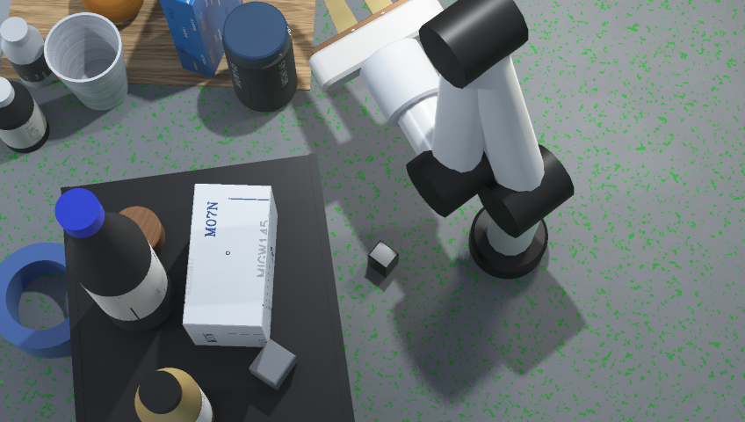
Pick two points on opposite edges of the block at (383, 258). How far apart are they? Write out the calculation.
Actual size ≈ 3.0 cm
Endpoints: (371, 250), (394, 267)
Size in the image = √((394 − 371)² + (267 − 250)²) = 29 px
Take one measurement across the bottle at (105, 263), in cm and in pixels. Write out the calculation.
Actual size ≈ 5.8 cm
Endpoints: (81, 284), (142, 233)
Size in the image = √((142 − 81)² + (284 − 233)²) = 80 px
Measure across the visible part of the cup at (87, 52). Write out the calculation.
Actual size ≈ 10.9 cm
Endpoints: (59, 22), (126, 93)
Size in the image = √((126 − 59)² + (93 − 22)²) = 98 px
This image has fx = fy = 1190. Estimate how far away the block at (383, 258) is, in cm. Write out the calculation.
Distance from the camera = focal length × actual size / size in the image = 1190 × 3.0 / 29 = 123.1 cm
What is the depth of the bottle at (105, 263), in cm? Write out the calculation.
Distance from the camera = focal length × actual size / size in the image = 1190 × 5.8 / 80 = 86.3 cm
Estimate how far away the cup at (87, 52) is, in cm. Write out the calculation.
Distance from the camera = focal length × actual size / size in the image = 1190 × 10.9 / 98 = 132.4 cm
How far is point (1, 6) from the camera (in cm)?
233.1
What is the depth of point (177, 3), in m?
1.230
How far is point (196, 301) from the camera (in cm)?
94.4
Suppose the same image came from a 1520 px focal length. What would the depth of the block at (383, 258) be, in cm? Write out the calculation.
Distance from the camera = focal length × actual size / size in the image = 1520 × 3.0 / 29 = 157.2 cm
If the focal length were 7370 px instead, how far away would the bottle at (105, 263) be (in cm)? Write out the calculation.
Distance from the camera = focal length × actual size / size in the image = 7370 × 5.8 / 80 = 534.3 cm
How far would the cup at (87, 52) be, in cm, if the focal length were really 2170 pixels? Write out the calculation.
Distance from the camera = focal length × actual size / size in the image = 2170 × 10.9 / 98 = 241.4 cm
